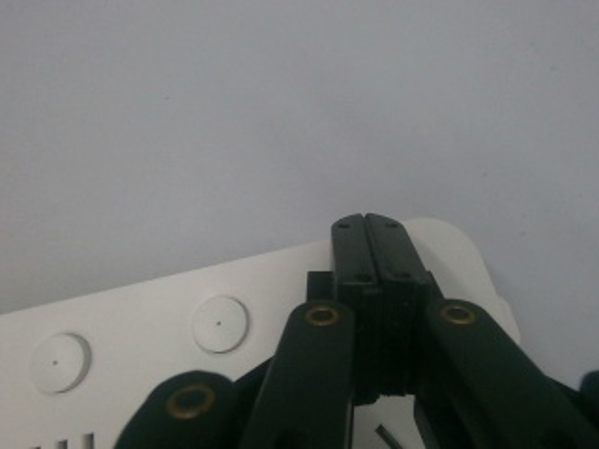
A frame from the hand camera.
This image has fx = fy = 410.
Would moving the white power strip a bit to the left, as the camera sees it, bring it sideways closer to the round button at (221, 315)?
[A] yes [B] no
B
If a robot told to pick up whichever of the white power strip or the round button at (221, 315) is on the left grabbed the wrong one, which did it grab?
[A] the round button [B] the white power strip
A
